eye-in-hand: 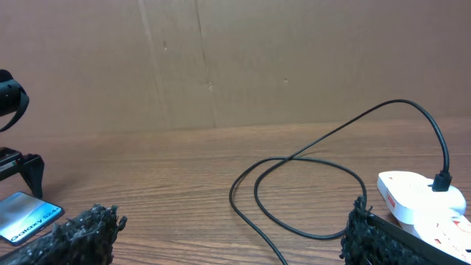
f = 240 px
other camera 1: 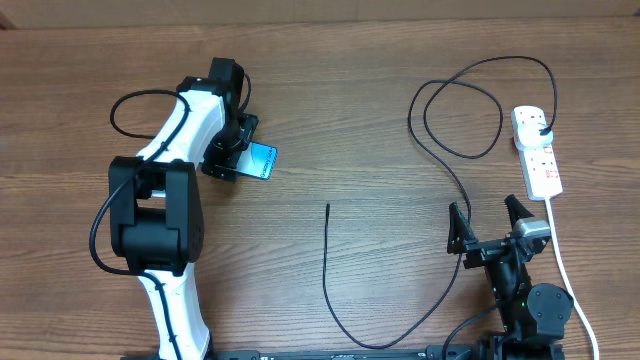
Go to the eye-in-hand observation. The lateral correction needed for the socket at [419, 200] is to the right.
